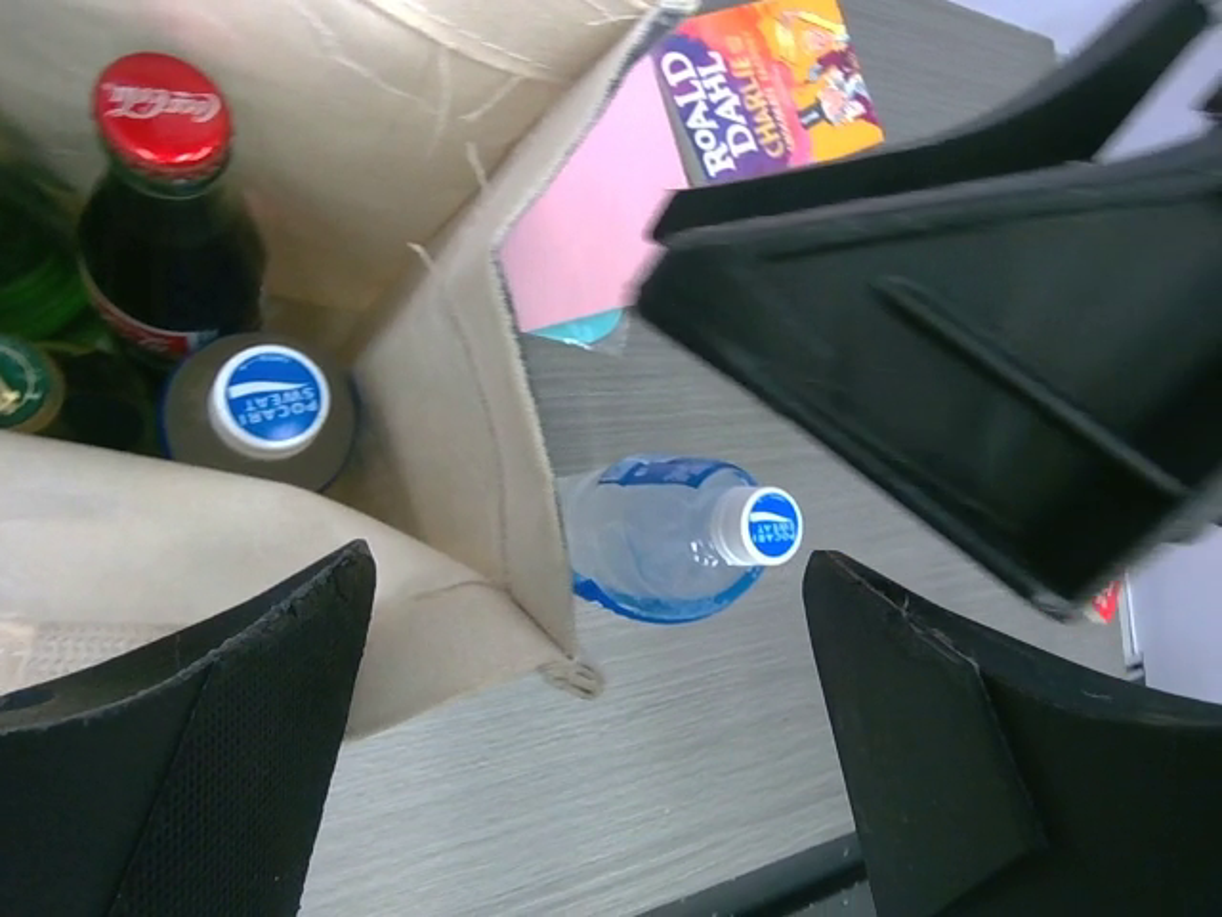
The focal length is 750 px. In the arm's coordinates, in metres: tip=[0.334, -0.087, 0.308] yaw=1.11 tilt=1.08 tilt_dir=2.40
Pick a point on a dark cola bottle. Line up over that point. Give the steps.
Dark cola bottle: pixel (167, 237)
Going straight down, the gripper lands at: (355, 561)
Error right in the picture ≈ -0.086 m
Error up in the picture ≈ 0.089 m
Picture right, in the arm's axes = (cos(yaw), sin(yaw)) = (cos(1.11), sin(1.11)) = (0.445, 0.896)
Picture up, in the arm's axes = (-sin(yaw), cos(yaw)) = (-0.896, 0.445)
Move = error right × picture right + error up × picture up = -0.086 × (0.445, 0.896) + 0.089 × (-0.896, 0.445) = (-0.118, -0.037) m
Target = tip + move = (0.334, -0.087) + (-0.118, -0.037) = (0.216, -0.124) m
Length of the move = √((-0.118)² + (-0.037)²) = 0.124 m
Already lined up (within 0.02 m)? 0.124 ≥ 0.02, so no
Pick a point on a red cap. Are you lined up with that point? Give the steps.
Red cap: pixel (159, 113)
Going straight down, the gripper lands at: (355, 561)
Error right in the picture ≈ -0.085 m
Error up in the picture ≈ 0.096 m
Picture right, in the arm's axes = (cos(yaw), sin(yaw)) = (cos(1.11), sin(1.11)) = (0.445, 0.896)
Picture up, in the arm's axes = (-sin(yaw), cos(yaw)) = (-0.896, 0.445)
Move = error right × picture right + error up × picture up = -0.085 × (0.445, 0.896) + 0.096 × (-0.896, 0.445) = (-0.124, -0.033) m
Target = tip + move = (0.334, -0.087) + (-0.124, -0.033) = (0.210, -0.120) m
Length of the move = √((-0.124)² + (-0.033)²) = 0.128 m
Lined up (within 0.02 m)? 0.128 ≥ 0.02, so no
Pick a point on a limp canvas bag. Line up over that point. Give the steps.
Limp canvas bag: pixel (379, 109)
Going straight down, the gripper lands at: (355, 561)
Error right in the picture ≈ -0.037 m (as if seen from straight overhead; perspective puts the point's pixel right of the landing spot)
Error up in the picture ≈ 0.115 m
Picture right, in the arm's axes = (cos(yaw), sin(yaw)) = (cos(1.11), sin(1.11)) = (0.445, 0.896)
Picture up, in the arm's axes = (-sin(yaw), cos(yaw)) = (-0.896, 0.445)
Move = error right × picture right + error up × picture up = -0.037 × (0.445, 0.896) + 0.115 × (-0.896, 0.445) = (-0.120, 0.018) m
Target = tip + move = (0.334, -0.087) + (-0.120, 0.018) = (0.214, -0.069) m
Length of the move = √((-0.120)² + 0.018²) = 0.121 m
Already lined up (within 0.02 m)? 0.121 ≥ 0.02, so no
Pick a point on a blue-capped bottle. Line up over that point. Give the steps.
Blue-capped bottle: pixel (673, 535)
Going straight down, the gripper lands at: (355, 561)
Error right in the picture ≈ 0.098 m
Error up in the picture ≈ 0.010 m
Picture right, in the arm's axes = (cos(yaw), sin(yaw)) = (cos(1.11), sin(1.11)) = (0.445, 0.896)
Picture up, in the arm's axes = (-sin(yaw), cos(yaw)) = (-0.896, 0.445)
Move = error right × picture right + error up × picture up = 0.098 × (0.445, 0.896) + 0.010 × (-0.896, 0.445) = (0.035, 0.092) m
Target = tip + move = (0.334, -0.087) + (0.035, 0.092) = (0.369, 0.005) m
Length of the move = √(0.035² + 0.092²) = 0.098 m
Already lined up (within 0.02 m)? 0.098 ≥ 0.02, so no
